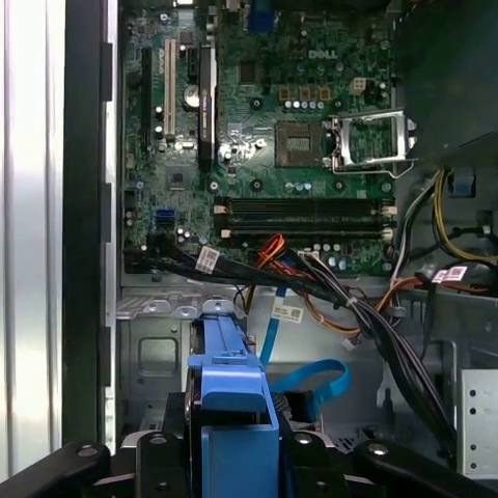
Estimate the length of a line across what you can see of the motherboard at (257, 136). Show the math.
Actual size ≈ 20.0 cm
Endpoints: (256, 249), (259, 32)
Apparent size = √((259 - 256)² + (249 - 32)²) = 217 px
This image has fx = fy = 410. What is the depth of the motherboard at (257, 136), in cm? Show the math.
Distance from the camera = focal length · actual size / apparent size = 410 · 20.0 / 217 = 37.8 cm
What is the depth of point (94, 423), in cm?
21.1
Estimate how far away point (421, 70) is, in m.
0.340
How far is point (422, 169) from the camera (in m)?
0.366
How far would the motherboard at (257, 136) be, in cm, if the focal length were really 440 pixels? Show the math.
Distance from the camera = focal length · actual size / apparent size = 440 · 20.0 / 217 = 40.6 cm
